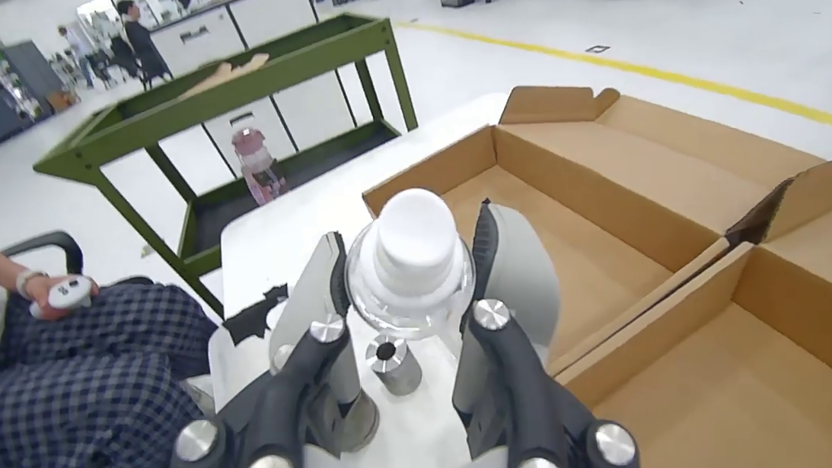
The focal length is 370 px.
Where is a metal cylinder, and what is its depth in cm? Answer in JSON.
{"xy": [391, 359], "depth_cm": 30.8}
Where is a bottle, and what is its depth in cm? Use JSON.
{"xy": [408, 265], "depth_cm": 9.0}
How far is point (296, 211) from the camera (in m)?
0.617
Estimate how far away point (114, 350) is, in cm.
61.0
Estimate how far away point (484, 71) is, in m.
2.469
